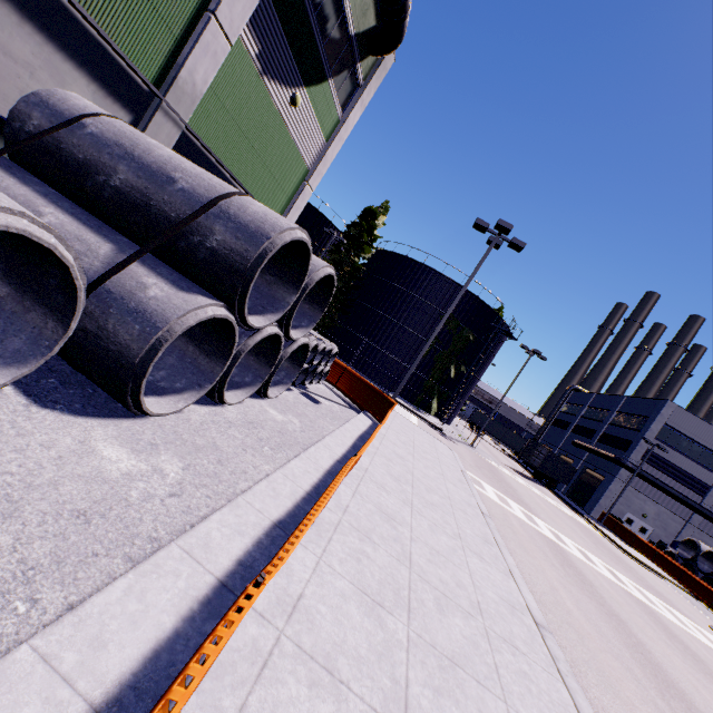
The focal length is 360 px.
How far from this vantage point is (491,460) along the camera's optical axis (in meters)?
32.1

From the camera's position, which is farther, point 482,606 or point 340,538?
point 482,606

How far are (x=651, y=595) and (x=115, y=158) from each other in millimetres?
25521

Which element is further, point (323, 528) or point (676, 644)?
point (676, 644)

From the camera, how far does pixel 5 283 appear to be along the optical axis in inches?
166

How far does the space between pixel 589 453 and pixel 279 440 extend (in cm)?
5138

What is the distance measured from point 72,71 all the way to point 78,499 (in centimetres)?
905

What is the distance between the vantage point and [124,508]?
3480 millimetres

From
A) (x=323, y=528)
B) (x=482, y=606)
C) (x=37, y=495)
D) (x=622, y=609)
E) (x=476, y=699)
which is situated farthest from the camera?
(x=622, y=609)

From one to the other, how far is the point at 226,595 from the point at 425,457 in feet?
38.1

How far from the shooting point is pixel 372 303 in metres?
36.2

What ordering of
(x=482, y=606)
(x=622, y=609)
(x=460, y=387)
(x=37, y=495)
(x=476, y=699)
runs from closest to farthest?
(x=37, y=495) → (x=476, y=699) → (x=482, y=606) → (x=622, y=609) → (x=460, y=387)

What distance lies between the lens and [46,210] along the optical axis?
5.30 m

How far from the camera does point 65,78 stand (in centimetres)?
742

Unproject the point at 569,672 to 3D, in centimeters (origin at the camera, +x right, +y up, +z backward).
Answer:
(314, -464, -524)

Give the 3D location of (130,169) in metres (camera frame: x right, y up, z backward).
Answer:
(-3.72, 3.08, -5.88)

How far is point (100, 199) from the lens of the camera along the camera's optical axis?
6.02 meters

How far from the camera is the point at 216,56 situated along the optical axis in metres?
9.70

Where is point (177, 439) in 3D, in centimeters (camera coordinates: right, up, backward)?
(-258, -120, -515)

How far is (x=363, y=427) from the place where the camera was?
12414 millimetres

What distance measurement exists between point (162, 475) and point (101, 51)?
9.26m

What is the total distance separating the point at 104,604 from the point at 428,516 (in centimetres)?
667

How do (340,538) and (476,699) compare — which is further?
(340,538)
